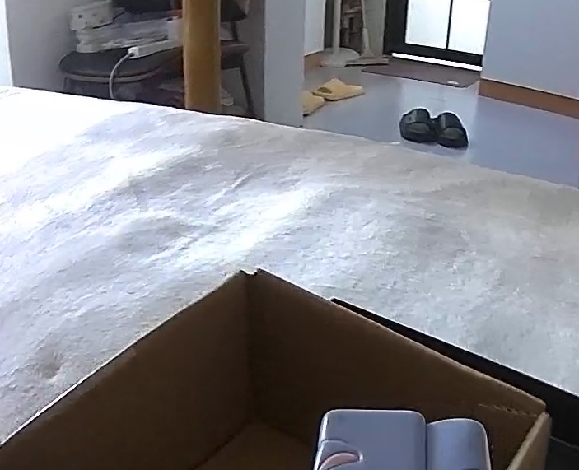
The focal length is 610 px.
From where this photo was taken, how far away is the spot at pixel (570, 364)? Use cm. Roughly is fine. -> 38cm.
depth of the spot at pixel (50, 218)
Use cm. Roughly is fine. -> 60cm.
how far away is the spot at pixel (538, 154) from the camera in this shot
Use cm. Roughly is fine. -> 208cm.
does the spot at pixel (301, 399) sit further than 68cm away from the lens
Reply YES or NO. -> NO.
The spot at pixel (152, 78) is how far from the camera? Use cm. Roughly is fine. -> 153cm.
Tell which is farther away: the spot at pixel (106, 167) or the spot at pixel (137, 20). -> The spot at pixel (137, 20).
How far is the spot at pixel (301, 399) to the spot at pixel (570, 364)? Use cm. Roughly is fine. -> 21cm.
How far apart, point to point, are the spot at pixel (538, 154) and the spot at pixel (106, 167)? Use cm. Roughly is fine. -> 176cm.
